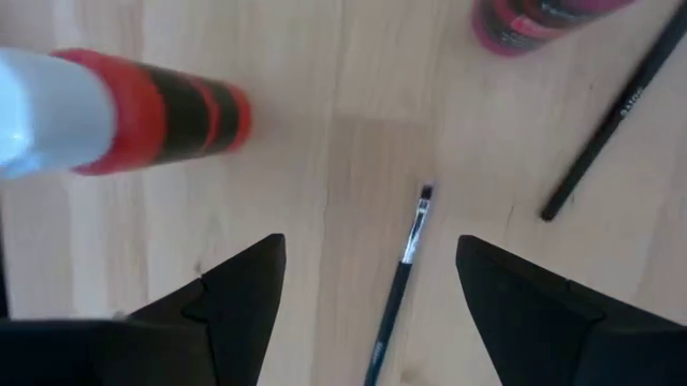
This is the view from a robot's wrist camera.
**At which pixel can you see a red bottle, and how far away, in cm?**
(128, 107), 9.0 centimetres

**What's the depth to the thin brush near (399, 281) in cm? Just the number.**
16.6

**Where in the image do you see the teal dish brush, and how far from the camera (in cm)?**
Not in this picture.

**How do the pink bottle and the point at (250, 183) compare, which is closer to the camera?**
pink bottle

**distance from camera to the point at (115, 188) in cm? Just the number.**
18.2

